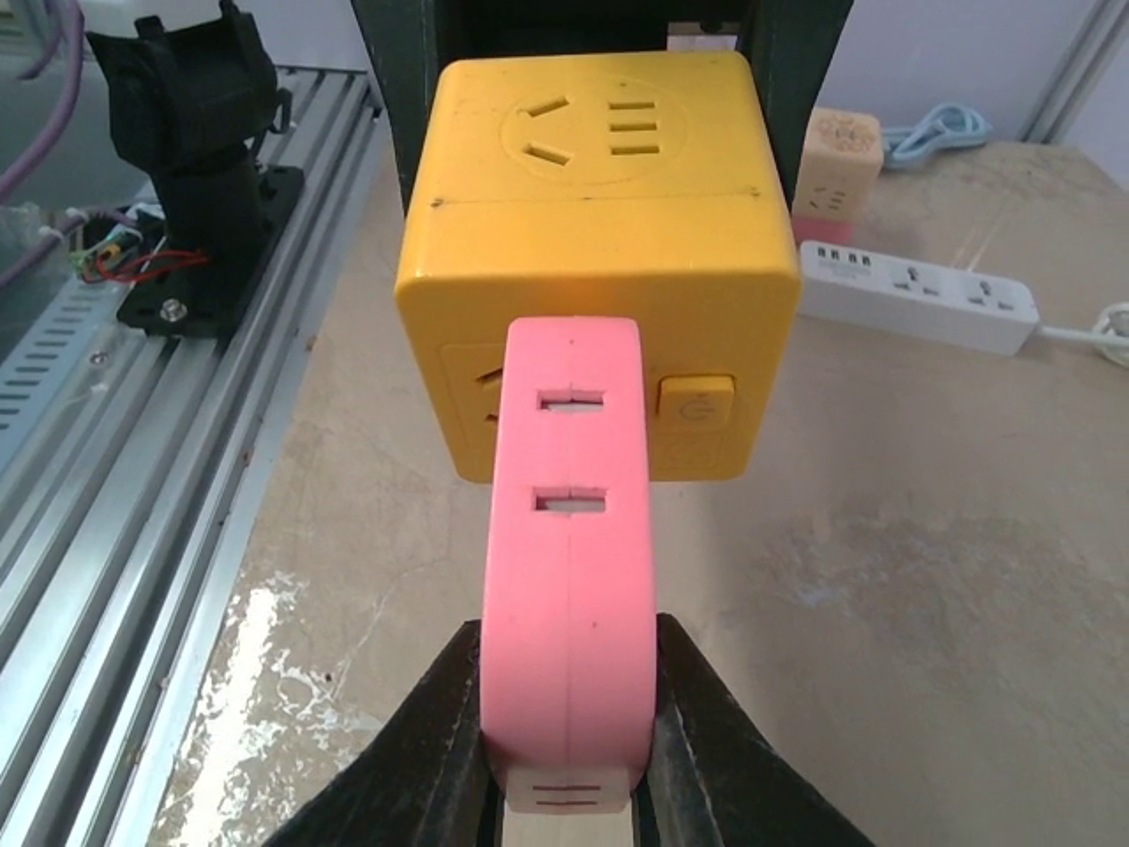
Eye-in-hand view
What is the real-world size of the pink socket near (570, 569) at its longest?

Roughly 5.9 cm at its longest.

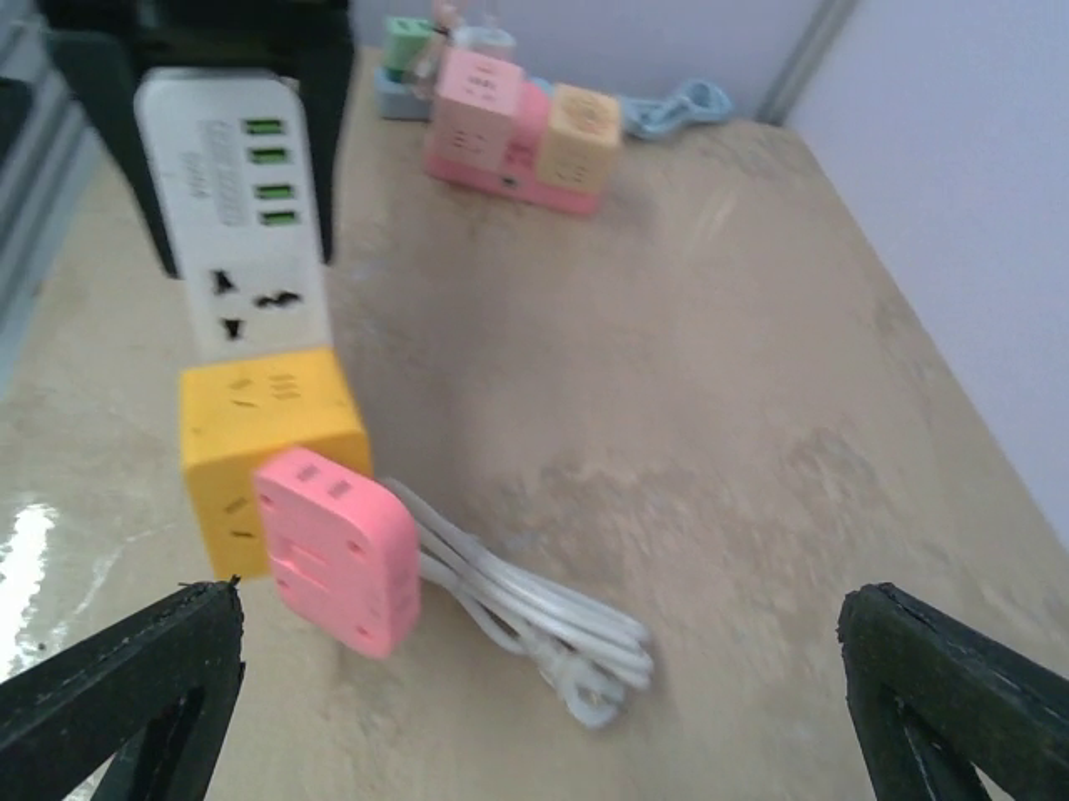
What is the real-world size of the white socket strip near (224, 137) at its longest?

Roughly 10.1 cm at its longest.

